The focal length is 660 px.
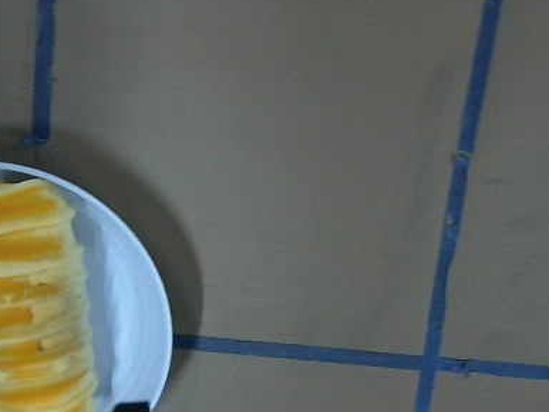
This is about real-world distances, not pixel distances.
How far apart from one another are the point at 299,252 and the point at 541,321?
0.514 ft

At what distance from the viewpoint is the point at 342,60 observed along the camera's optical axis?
363 mm

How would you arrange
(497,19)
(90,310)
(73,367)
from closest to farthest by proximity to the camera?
(497,19) → (73,367) → (90,310)

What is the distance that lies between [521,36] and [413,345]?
19.6 cm

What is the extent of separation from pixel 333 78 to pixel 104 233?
160 mm

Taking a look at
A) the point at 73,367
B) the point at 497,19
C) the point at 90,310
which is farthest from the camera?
the point at 90,310

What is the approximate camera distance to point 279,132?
0.376m

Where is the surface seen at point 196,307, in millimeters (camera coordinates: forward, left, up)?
(407, 47, -62)

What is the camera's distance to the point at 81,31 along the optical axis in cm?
36.2

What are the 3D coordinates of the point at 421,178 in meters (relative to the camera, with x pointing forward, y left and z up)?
(0.381, -0.086, 0.016)

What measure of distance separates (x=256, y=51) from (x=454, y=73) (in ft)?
0.367

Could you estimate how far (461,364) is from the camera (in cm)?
41.3

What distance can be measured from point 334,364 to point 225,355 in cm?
6.8

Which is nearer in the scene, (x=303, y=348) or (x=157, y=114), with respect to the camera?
(x=157, y=114)

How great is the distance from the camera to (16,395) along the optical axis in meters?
0.371

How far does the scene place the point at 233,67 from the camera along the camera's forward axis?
14.40 inches

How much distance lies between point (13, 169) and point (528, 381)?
332 millimetres

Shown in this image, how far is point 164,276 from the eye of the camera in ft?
1.319

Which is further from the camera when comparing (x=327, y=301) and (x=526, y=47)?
(x=327, y=301)

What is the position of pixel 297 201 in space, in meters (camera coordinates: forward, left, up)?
(0.386, -0.014, 0.003)

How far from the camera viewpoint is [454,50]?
0.360m

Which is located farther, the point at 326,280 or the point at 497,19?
the point at 326,280

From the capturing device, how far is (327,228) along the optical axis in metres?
0.390
